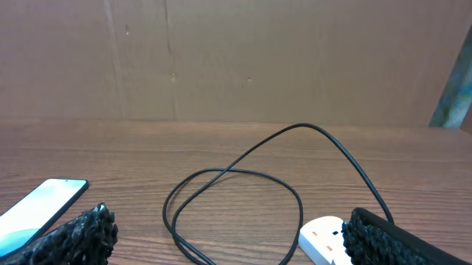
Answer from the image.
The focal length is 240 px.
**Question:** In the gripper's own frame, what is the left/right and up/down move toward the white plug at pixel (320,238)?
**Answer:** right: 100 millimeters, down: 157 millimeters

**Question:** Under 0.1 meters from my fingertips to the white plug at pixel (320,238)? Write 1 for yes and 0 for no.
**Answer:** 0

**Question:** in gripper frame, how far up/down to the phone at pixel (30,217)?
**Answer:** down: 170 millimeters

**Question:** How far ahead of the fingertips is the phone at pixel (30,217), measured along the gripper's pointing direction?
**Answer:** about 171 millimeters

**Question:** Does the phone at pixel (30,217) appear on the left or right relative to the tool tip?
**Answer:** left

